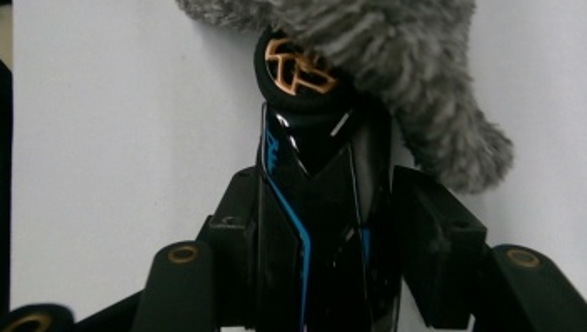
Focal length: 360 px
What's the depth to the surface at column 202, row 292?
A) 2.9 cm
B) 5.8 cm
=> B
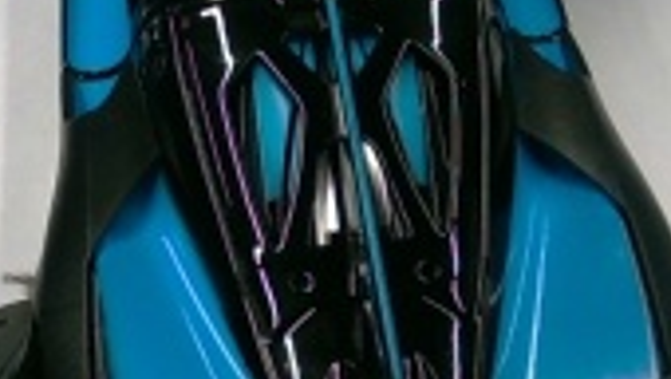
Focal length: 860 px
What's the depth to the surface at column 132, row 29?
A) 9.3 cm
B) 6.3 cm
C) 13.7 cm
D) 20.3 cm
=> A
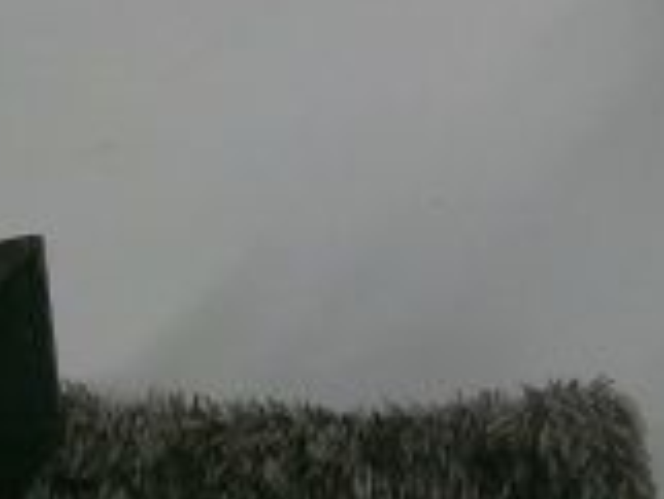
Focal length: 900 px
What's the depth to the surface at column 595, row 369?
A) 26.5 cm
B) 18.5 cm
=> B
